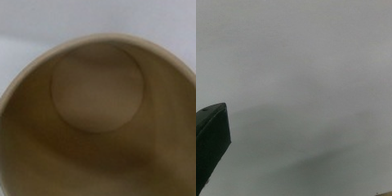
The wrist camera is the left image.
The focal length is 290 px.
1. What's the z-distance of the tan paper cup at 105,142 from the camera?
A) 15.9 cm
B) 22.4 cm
A)
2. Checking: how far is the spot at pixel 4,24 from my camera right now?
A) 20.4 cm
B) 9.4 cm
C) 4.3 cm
A)
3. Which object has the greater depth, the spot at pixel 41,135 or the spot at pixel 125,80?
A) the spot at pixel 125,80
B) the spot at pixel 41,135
A)
